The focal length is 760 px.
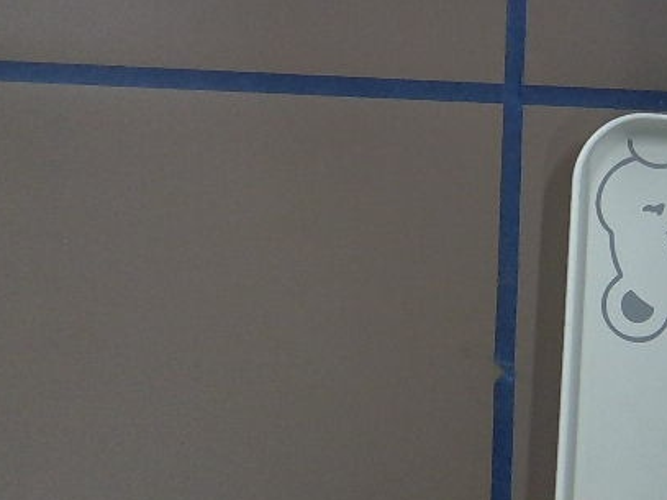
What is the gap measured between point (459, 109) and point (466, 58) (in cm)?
2.5

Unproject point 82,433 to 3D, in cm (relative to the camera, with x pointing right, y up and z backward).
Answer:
(-11.8, -8.7, -37.9)

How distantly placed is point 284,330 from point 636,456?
181mm

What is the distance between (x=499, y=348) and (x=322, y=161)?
0.125m

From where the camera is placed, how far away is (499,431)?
36.9 centimetres

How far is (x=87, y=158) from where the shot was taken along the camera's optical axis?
377 millimetres

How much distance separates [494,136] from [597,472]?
171mm

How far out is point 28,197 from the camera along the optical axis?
37.9 centimetres

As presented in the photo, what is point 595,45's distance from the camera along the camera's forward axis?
0.364 meters

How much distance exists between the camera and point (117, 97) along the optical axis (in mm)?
376

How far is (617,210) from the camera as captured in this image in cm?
36.2

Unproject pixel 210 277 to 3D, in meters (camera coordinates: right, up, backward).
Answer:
(-0.059, -0.013, -0.375)

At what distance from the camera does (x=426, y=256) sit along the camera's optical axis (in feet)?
1.214

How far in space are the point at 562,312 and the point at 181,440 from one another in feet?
0.636

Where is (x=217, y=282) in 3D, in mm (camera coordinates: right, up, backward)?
(-56, -16, -375)

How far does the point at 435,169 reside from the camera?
0.369 m

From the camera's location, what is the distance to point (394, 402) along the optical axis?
37.2cm

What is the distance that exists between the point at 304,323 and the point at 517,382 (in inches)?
4.23
